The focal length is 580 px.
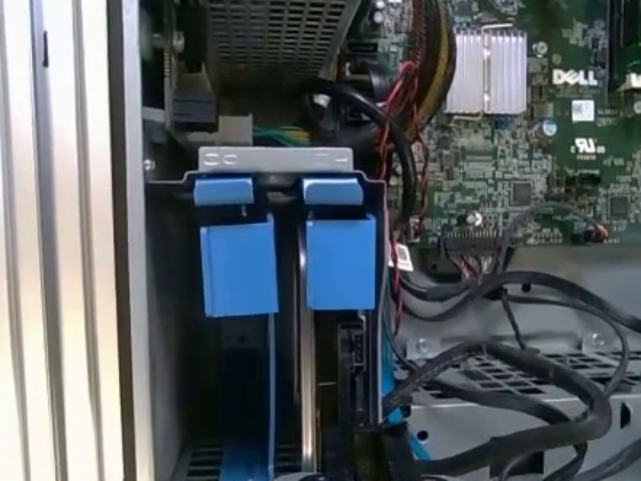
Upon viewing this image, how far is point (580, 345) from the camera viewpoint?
1.117 ft

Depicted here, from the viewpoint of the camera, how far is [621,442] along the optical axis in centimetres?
24.3

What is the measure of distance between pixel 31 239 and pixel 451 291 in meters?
0.225

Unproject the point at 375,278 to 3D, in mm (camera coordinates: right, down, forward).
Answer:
(16, 11, 172)

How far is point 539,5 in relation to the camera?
1.062 feet

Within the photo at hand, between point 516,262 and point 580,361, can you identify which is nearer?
point 580,361

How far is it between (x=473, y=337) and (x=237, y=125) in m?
0.197

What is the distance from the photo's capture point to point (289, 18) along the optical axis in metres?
0.206

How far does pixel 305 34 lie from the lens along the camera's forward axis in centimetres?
22.1

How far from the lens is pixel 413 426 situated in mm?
233

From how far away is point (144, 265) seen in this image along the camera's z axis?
149 millimetres

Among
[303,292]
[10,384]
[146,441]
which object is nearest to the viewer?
[146,441]

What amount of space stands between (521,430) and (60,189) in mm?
253

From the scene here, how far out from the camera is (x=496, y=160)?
32.1 centimetres

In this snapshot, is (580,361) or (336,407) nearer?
(336,407)

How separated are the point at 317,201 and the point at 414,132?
0.105m

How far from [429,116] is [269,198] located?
0.112 m

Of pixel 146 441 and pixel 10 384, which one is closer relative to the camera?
pixel 146 441

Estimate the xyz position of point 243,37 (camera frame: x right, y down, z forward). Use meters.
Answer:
(-0.029, -0.077, 0.223)

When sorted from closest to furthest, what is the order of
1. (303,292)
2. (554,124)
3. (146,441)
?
(146,441), (303,292), (554,124)

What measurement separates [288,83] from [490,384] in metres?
0.175

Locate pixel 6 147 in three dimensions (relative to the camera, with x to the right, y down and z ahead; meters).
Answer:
(-0.163, -0.048, 0.299)

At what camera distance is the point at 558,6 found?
1.067 feet
